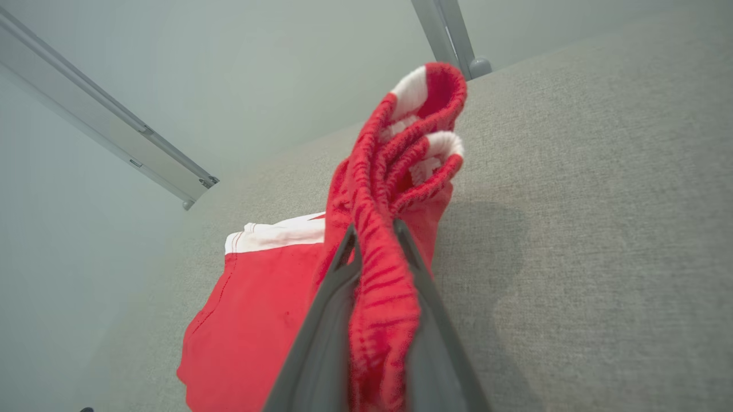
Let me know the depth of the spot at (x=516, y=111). 9.1 inches
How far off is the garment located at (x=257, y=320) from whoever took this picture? 8.9 inches
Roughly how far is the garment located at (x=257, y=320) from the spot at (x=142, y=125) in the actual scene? 40.8 inches
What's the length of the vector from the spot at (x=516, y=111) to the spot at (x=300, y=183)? 9.9 inches
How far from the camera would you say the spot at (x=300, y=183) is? 14.3 inches
